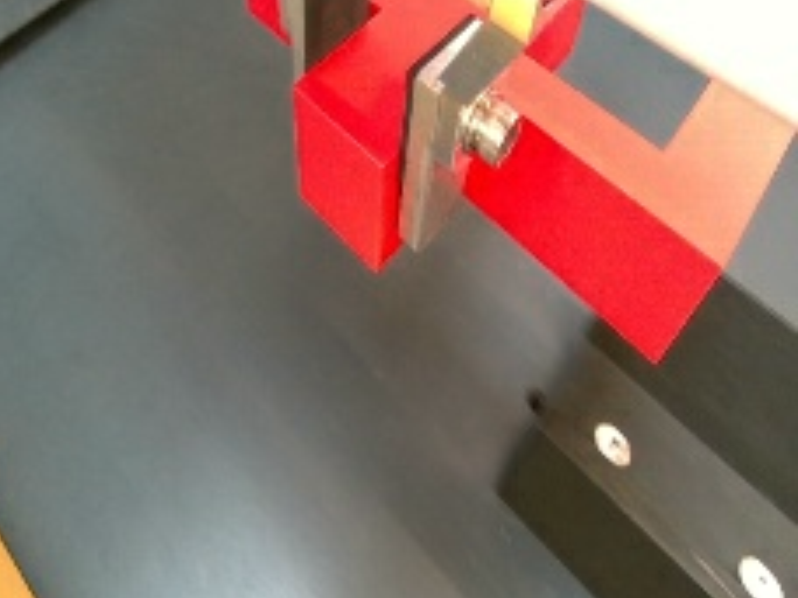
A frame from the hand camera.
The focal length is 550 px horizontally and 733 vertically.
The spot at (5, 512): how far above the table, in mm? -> 0 mm
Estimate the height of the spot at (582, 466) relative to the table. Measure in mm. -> 49 mm
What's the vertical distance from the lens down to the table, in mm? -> 190 mm
